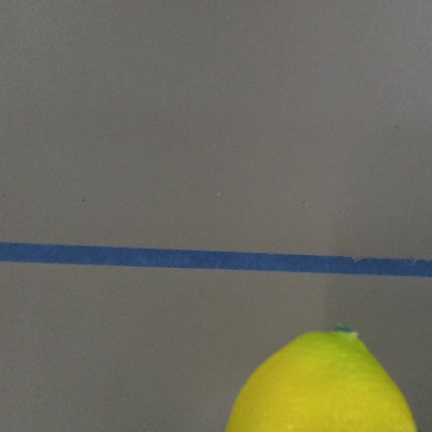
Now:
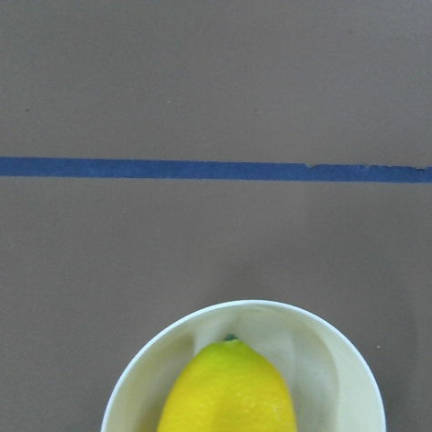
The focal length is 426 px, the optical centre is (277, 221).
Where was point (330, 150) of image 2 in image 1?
[377, 244]
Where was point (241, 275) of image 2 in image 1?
hidden
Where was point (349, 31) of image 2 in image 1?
[398, 126]
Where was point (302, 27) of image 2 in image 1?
[351, 122]
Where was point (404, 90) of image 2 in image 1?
out of view
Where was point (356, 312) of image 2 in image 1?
hidden
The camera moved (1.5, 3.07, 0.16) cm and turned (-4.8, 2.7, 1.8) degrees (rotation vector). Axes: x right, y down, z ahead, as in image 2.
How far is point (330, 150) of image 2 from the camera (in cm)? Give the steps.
Same point in image 1: (377, 244)
Lens distortion: small
Without the rotation = (377, 244) rotated by (4.8, -2.7, -1.8) degrees = (356, 205)
Disparity in y = 205 - 150 = 55 px
Pixels from centre = 205 - 221 = -16 px
Depth = (focal length · move down - pixels from centre · move ahead) / disparity = (426 · 3.07 - (-16) · 0.16) / 55 = (1307.82 - (-2.56)) / 55 = 1310.38 / 55 = 23.8 cm
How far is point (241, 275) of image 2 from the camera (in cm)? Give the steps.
Same point in image 1: hidden, so can't triangulate
Depth by eye ≈ 23.0 cm
